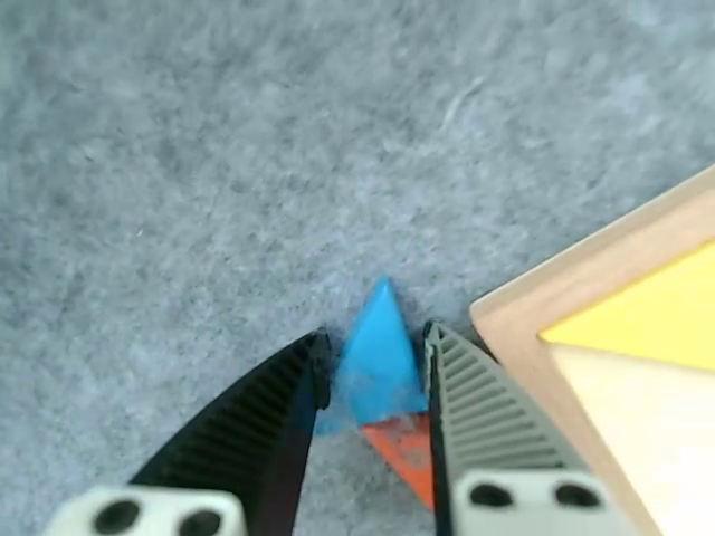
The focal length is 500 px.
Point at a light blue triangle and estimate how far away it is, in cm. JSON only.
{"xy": [378, 385], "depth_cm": 11.8}
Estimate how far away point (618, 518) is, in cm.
6.9
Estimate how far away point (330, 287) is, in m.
0.116
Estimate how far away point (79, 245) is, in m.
0.114
